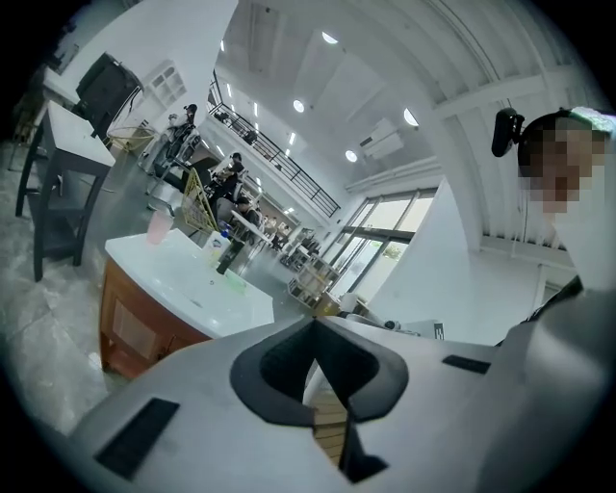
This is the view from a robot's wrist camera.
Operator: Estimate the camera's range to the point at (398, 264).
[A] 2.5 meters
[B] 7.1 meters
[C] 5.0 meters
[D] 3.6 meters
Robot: [A]
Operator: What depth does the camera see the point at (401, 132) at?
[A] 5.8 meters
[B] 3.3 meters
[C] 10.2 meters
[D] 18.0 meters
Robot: [B]
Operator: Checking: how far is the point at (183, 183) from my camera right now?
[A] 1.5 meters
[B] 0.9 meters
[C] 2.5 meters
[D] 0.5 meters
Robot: [A]
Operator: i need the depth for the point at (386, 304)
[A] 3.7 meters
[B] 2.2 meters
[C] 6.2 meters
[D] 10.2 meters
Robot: [B]
